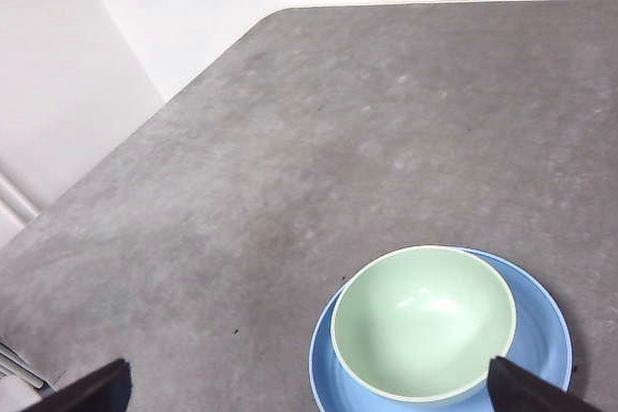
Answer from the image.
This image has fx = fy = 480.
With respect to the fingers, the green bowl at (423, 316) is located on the right.
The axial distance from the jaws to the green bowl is 272 millimetres.
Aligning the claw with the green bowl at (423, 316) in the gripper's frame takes 100 millimetres to the right and 131 millimetres down.
